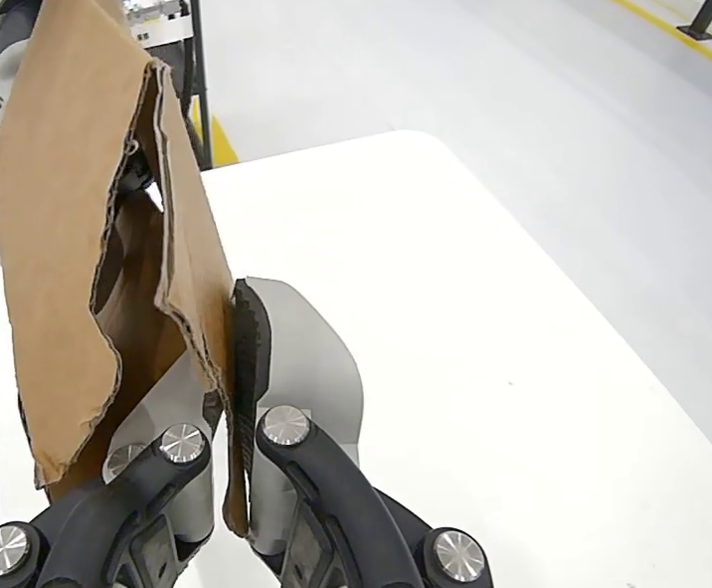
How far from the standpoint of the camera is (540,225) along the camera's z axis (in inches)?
66.15

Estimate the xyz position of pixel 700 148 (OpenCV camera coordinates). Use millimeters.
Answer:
(1274, -538, 2036)

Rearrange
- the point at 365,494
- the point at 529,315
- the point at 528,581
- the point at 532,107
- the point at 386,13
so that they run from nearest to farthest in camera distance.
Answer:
the point at 365,494, the point at 528,581, the point at 529,315, the point at 532,107, the point at 386,13

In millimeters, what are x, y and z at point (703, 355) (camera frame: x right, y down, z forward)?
(920, 172, 1454)

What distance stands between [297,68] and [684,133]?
155.9 cm

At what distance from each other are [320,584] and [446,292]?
0.466 metres

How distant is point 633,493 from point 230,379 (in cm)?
43.8

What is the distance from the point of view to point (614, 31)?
2571 millimetres

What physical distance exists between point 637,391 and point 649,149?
1809 mm

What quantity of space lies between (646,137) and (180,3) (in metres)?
2.197

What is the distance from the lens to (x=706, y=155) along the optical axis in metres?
2.011

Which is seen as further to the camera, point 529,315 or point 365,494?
point 529,315

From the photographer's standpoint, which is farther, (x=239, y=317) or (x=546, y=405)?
(x=546, y=405)

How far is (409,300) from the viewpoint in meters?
0.514

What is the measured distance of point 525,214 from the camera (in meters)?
1.699

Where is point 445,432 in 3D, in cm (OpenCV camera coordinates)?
(7.0, 12.3, 43.4)

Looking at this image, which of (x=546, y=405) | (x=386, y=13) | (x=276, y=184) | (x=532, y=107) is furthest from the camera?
(x=386, y=13)

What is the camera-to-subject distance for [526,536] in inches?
15.51

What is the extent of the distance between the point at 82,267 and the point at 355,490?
0.217ft

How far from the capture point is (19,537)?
63 millimetres

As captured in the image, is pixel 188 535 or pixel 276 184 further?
pixel 276 184

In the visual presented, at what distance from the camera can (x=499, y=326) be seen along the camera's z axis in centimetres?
51.3

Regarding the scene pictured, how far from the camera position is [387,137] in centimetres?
67.5
